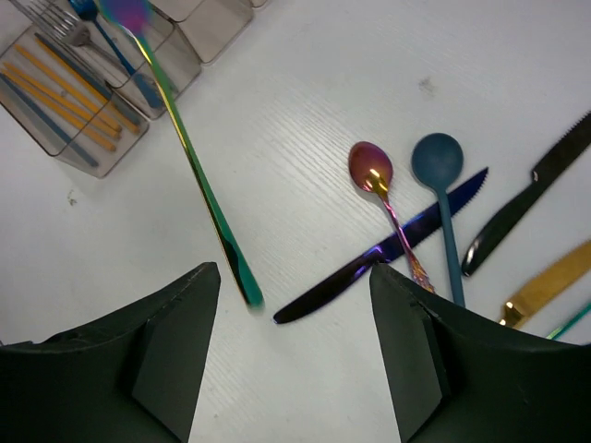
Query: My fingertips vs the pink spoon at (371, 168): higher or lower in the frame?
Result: lower
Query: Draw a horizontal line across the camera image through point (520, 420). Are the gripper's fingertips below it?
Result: no
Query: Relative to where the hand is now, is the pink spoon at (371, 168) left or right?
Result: right
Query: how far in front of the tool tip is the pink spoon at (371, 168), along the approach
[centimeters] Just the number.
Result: 14.8
